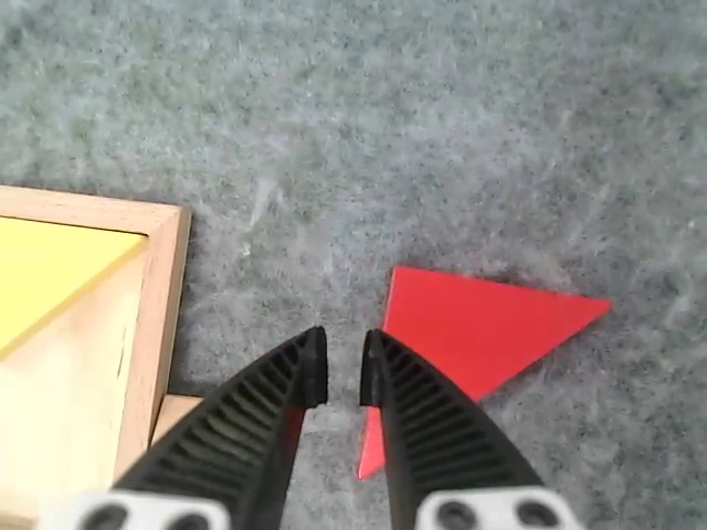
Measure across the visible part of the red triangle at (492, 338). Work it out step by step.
Physical span: about 3.5 cm
Opposite edges: (483, 396), (502, 283)
Span in the image = sqrt((502 - 483)^2 + (396 - 283)^2) = 115 px
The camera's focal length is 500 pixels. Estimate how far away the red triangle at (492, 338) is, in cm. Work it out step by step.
Depth = focal length * physical span / span in the image = 500 * 3.5 / 115 = 15.2 cm
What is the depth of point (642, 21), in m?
0.166
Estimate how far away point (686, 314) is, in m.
0.158
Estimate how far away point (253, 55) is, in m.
0.176
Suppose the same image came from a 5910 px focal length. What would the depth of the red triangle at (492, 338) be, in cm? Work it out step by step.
Depth = focal length * physical span / span in the image = 5910 * 3.5 / 115 = 179.9 cm
